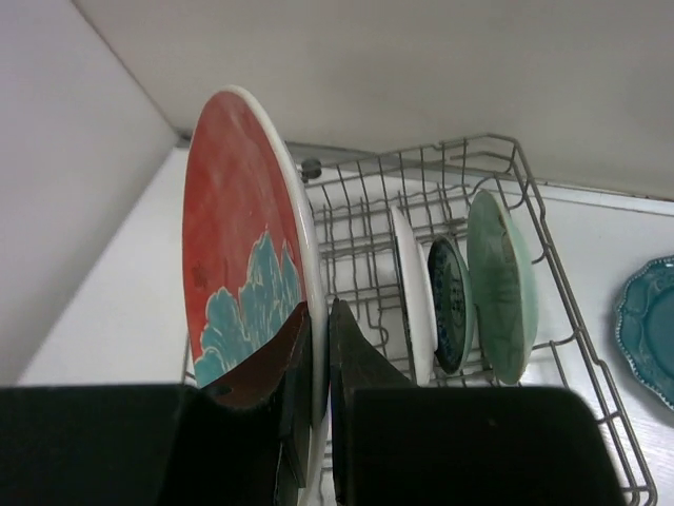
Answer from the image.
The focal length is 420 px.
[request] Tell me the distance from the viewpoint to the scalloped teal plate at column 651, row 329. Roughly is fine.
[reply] About 0.46 meters
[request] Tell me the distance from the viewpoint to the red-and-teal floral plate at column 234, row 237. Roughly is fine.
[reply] About 0.23 meters
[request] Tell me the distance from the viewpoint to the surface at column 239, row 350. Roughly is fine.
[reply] About 0.25 meters
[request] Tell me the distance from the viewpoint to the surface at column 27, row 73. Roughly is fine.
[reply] About 0.58 meters
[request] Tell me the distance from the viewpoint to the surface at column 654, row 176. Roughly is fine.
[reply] About 0.53 meters
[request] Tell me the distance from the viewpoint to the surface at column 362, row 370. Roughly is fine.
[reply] About 0.08 meters
